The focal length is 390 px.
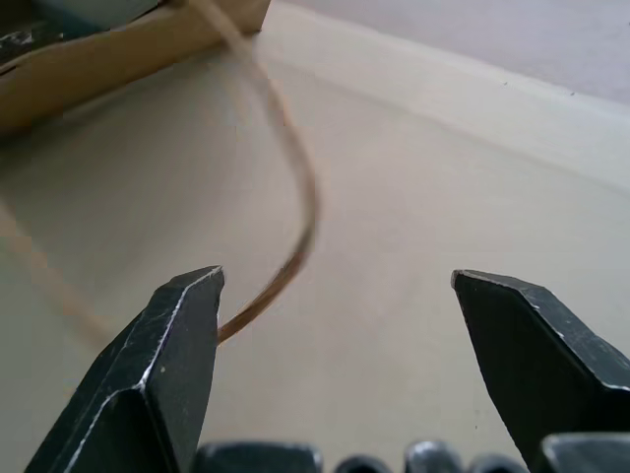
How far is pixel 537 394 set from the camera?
0.226ft

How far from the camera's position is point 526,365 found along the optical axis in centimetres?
7.2

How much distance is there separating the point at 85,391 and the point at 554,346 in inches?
2.97

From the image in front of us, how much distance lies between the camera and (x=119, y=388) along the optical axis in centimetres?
5.7

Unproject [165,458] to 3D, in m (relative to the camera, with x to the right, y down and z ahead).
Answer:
(-0.023, 0.035, 0.060)

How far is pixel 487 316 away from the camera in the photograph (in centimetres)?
8.6

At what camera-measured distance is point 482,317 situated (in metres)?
0.09

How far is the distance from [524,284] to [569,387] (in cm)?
2.4

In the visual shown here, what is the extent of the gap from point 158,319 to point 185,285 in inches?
0.52

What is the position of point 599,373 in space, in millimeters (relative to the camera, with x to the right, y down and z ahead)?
(44, 21, 58)

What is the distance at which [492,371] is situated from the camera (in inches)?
3.28

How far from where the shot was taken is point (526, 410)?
7.2 centimetres

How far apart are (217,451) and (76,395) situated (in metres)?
0.02

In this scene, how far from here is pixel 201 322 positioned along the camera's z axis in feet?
0.27

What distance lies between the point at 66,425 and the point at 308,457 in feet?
0.11

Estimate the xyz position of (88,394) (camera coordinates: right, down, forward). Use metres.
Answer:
(-0.033, 0.023, 0.057)

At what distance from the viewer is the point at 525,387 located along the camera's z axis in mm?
72

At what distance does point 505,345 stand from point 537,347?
0.40 inches
